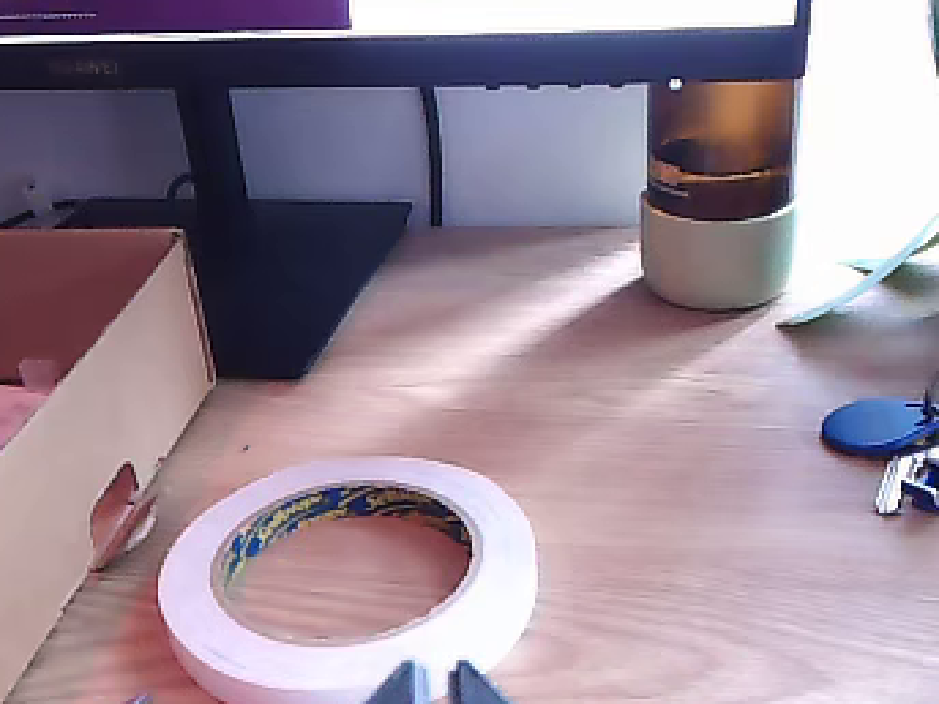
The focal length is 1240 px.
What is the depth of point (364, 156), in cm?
66.2
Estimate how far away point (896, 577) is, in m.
0.40
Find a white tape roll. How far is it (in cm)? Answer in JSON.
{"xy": [268, 678], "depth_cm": 35.2}
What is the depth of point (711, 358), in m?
0.53
